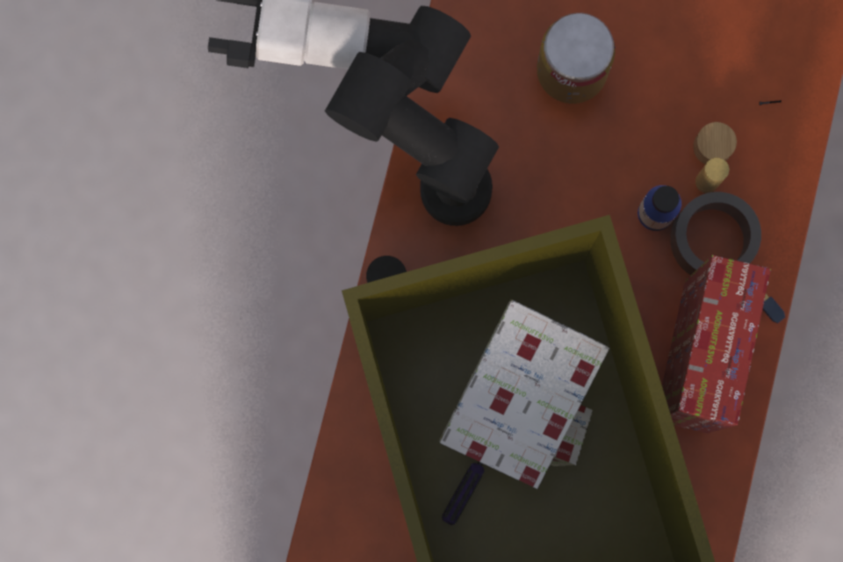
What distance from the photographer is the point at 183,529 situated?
2.59 meters

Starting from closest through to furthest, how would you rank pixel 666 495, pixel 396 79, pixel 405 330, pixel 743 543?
pixel 396 79 → pixel 666 495 → pixel 405 330 → pixel 743 543

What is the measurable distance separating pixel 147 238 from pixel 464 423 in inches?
38.15

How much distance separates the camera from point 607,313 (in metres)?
1.93

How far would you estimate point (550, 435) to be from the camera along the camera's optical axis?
6.101 feet

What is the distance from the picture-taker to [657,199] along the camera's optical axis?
1.91 metres

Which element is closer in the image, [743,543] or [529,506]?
[529,506]

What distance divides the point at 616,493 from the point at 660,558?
0.09 m

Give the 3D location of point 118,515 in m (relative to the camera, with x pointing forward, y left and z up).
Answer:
(2.598, 0.473, -0.368)

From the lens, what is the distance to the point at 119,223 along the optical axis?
2.66 meters

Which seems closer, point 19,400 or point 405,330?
point 405,330

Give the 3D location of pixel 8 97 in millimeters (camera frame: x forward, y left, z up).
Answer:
(2692, 670, 297)

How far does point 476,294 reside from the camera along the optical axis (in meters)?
2.00

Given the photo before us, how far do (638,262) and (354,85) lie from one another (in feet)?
1.51

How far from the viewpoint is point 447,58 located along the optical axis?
1.80m

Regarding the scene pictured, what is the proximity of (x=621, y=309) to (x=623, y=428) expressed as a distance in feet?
0.74

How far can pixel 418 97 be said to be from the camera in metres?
2.03
